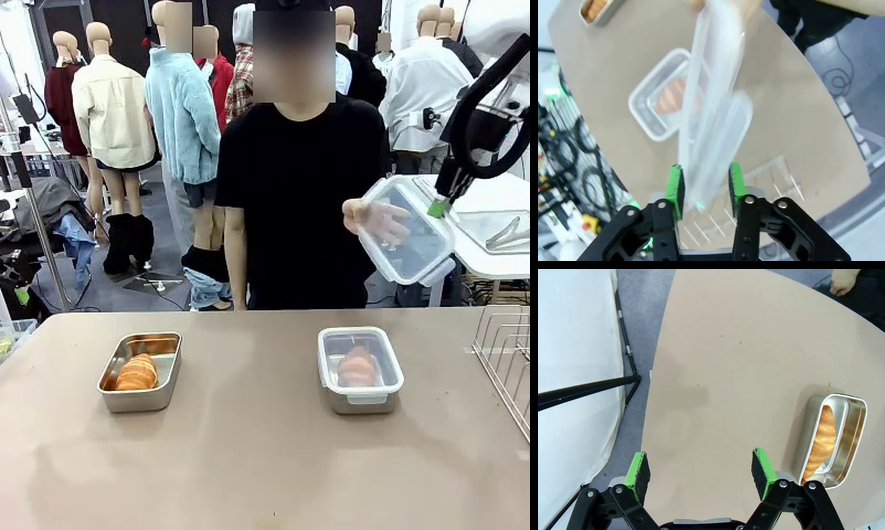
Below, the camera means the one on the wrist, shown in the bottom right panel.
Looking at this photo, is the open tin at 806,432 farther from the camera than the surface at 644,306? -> no
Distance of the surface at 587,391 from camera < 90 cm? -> yes
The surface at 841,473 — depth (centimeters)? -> 32.9 cm
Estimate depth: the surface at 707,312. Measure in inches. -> 11.4 in
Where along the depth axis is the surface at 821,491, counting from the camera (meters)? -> 0.085 m
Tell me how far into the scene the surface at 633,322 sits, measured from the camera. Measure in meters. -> 1.071 m
